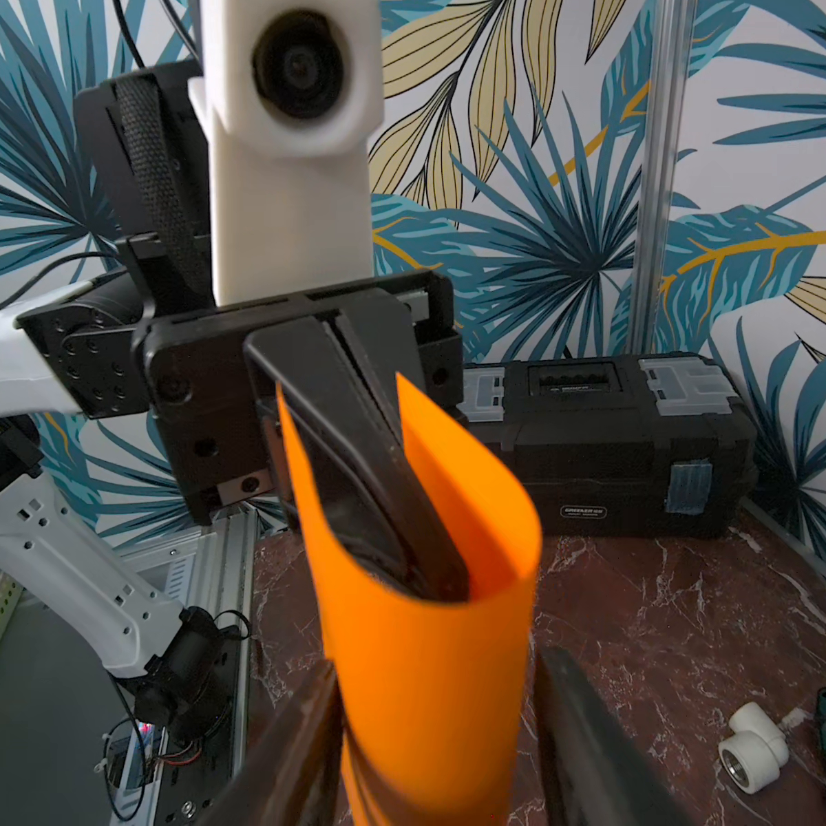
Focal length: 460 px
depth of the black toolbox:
22 inches
